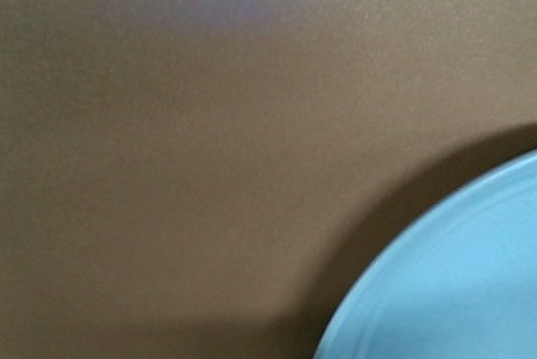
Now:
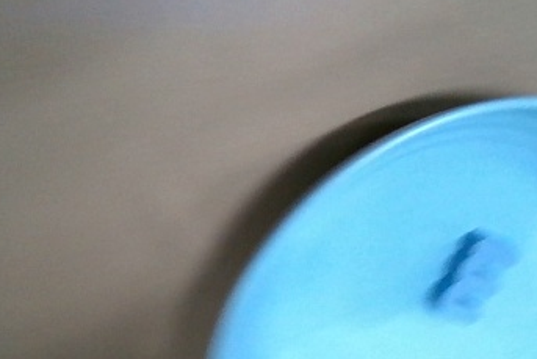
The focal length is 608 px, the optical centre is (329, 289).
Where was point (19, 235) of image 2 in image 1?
[190, 122]
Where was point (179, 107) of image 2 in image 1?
[394, 41]
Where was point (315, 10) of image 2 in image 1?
out of view
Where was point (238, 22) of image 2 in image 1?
out of view
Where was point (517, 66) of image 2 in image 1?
out of view
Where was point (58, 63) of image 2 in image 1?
out of view
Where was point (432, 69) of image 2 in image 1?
out of view
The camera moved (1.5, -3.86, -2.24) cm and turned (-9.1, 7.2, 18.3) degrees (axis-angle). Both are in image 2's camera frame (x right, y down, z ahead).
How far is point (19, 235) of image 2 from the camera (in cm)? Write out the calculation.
Same point in image 1: (190, 122)
Lens distortion: small
Without the rotation = (190, 122) rotated by (9.1, -7.2, -18.3) degrees = (31, 76)
Shift in y = 76 - 235 = -159 px
Pixels from centre = 76 - 289 = -213 px
Depth = (focal length * move down - pixels from centre * move ahead) / shift = (608 * (-3.86) - (-213) * (-2.24)) / (-159) = (-2346.88 - 477.12) / (-159) = -2824 / (-159) = 17.8 cm
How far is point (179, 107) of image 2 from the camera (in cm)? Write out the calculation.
Same point in image 1: (394, 41)
Lens distortion: small
Without the rotation = (394, 41) rotated by (9.1, -7.2, -18.3) degrees = (216, -76)
Shift in y = -76 - 107 = -183 px
Pixels from centre = -76 - 289 = -365 px
Depth = (focal length * move down - pixels from centre * move ahead) / shift = (608 * (-3.86) - (-365) * (-2.24)) / (-183) = (-2346.88 - 817.6) / (-183) = -3164.48 / (-183) = 17.3 cm
